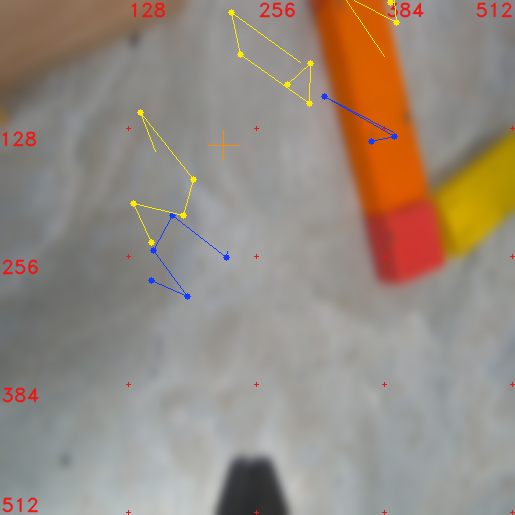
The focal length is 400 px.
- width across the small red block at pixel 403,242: 3.3 cm
